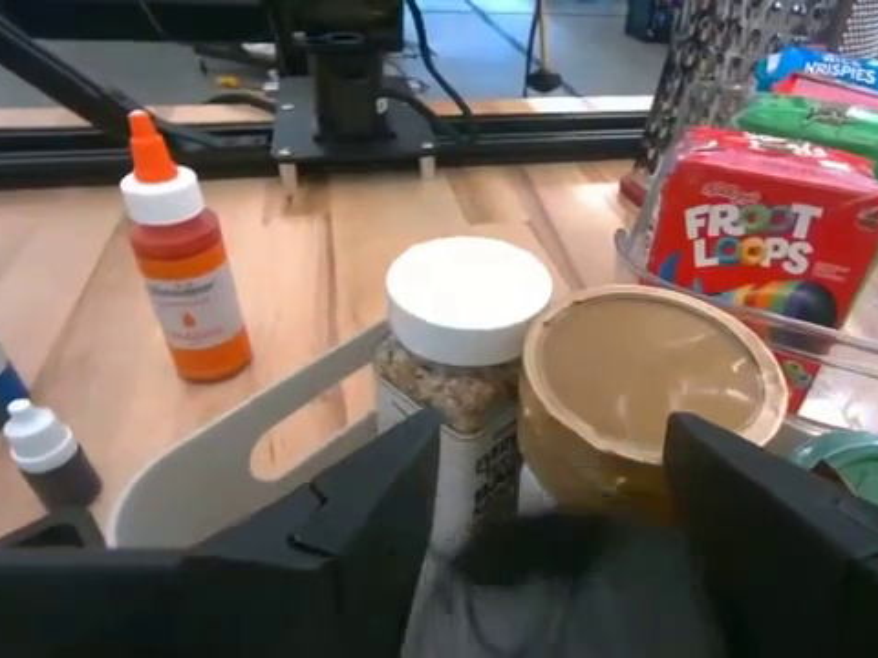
what correction lines the end effector up with the small dropper bottle located at <48, 456>? horizontal and vertical
Answer:
Left: 0.172 metres, then down: 0.056 metres
How much more forward travel do the fingers need to be level with the small dropper bottle located at <48, 456>?
Answer:
0.081 metres
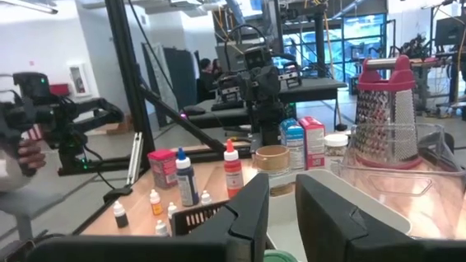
How much more forward travel do the fingers need to be level with the blue bottle located at <185, 170>?
Answer:
0.361 metres
